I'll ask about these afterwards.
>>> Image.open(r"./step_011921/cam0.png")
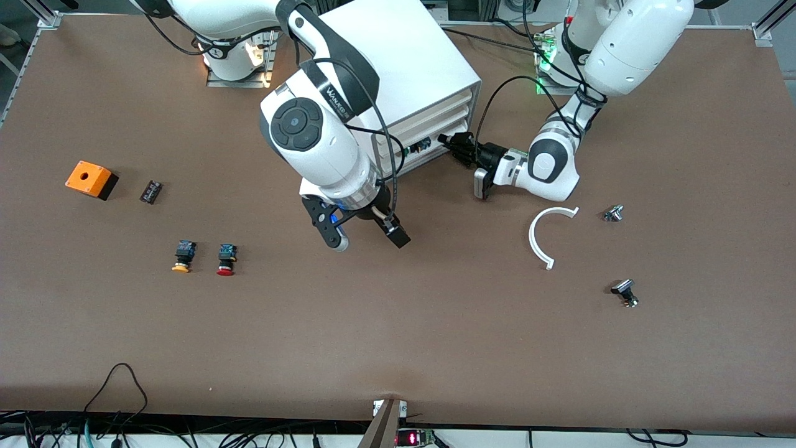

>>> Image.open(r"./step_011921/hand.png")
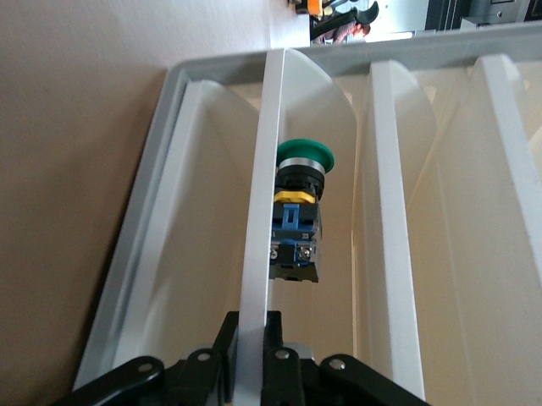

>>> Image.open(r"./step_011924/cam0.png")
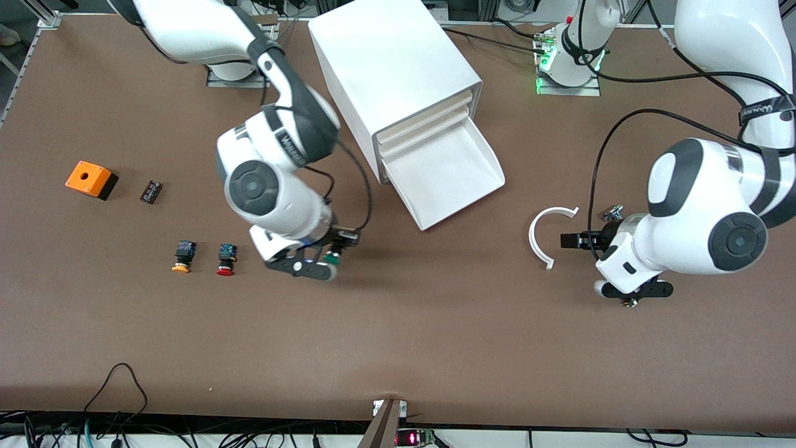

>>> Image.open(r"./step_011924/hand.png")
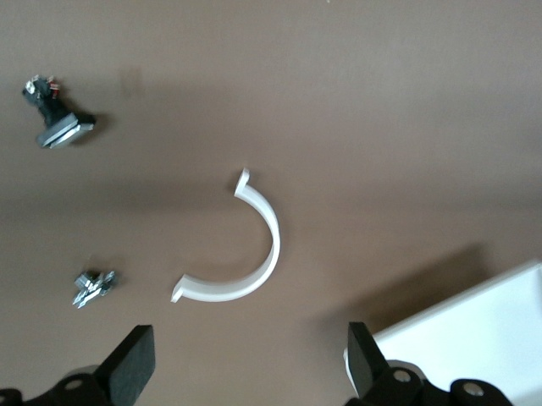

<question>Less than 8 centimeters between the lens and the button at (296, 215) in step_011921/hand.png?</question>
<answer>nope</answer>
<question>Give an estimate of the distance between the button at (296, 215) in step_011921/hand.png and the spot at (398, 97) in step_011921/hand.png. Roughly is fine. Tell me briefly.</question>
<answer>It comes to 12 centimeters.</answer>
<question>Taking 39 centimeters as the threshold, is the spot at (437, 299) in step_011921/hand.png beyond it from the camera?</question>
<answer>nope</answer>
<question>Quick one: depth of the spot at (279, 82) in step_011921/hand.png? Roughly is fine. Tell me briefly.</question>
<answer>Maybe 20 centimeters.</answer>
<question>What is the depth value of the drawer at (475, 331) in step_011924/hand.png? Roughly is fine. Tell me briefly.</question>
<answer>The drawer at (475, 331) in step_011924/hand.png sits about 42 centimeters away.</answer>
